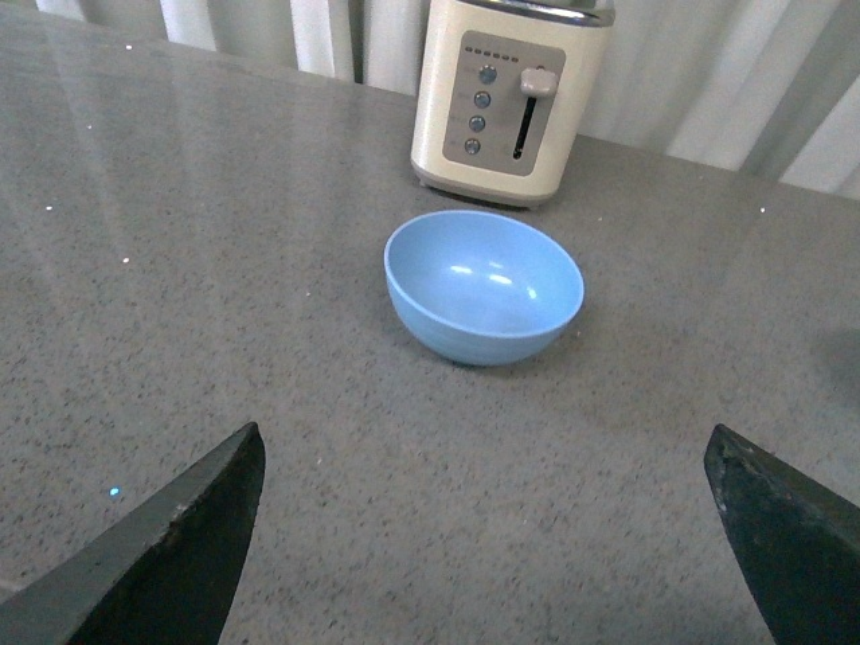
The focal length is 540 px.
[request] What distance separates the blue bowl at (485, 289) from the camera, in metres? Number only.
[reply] 0.426
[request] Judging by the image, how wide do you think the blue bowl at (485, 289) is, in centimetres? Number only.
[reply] 13.2
